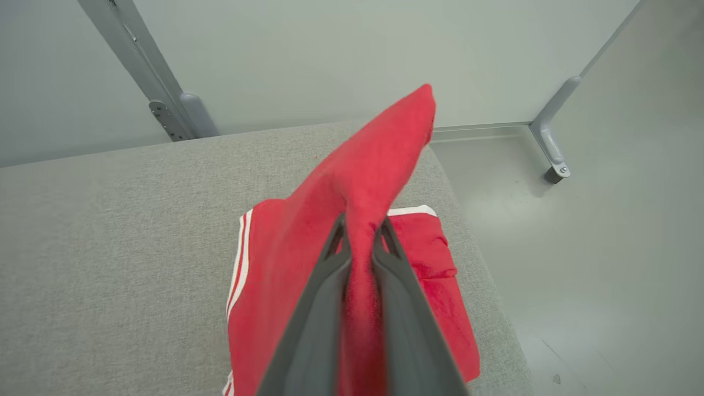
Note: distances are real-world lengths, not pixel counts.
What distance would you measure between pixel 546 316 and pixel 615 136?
0.683m

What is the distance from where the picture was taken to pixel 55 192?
310 mm

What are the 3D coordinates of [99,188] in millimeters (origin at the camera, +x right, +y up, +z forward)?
(-301, 10, 316)

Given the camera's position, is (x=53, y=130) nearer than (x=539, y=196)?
Yes

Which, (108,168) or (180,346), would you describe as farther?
(108,168)

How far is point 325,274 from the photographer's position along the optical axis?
74mm

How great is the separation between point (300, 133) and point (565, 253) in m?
0.744

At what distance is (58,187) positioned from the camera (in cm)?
31.5

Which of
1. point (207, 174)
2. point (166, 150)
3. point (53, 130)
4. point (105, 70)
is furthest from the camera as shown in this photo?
point (53, 130)

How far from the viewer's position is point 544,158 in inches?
35.19

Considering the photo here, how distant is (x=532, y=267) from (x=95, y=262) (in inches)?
32.55

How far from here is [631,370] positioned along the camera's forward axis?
54.5 cm

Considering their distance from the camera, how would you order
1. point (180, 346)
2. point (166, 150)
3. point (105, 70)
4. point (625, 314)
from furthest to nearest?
point (625, 314) > point (105, 70) > point (166, 150) > point (180, 346)

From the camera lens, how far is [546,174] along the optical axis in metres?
0.845

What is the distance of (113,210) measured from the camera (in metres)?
0.298

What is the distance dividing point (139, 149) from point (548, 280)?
873mm

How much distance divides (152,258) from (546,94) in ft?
3.208

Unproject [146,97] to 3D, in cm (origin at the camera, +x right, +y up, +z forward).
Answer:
(-42.9, 20.9, 55.7)

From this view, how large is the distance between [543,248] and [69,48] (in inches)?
43.21

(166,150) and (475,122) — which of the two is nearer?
(166,150)

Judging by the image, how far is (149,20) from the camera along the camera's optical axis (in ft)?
1.455

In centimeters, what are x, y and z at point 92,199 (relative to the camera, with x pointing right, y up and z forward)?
(-29.9, -0.3, 30.5)

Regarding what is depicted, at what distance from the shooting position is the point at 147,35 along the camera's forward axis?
0.464 meters
